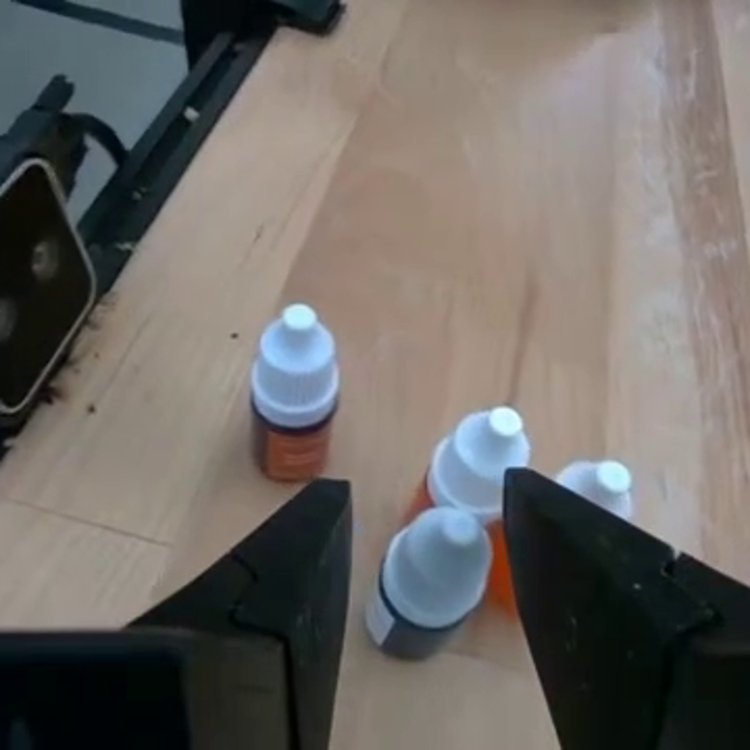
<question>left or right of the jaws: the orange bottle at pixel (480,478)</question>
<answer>Right, I think.</answer>
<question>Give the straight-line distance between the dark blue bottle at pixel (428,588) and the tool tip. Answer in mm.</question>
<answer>It measures 16 mm.</answer>
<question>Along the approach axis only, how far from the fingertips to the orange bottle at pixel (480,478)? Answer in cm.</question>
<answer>Still 1.0 cm.</answer>
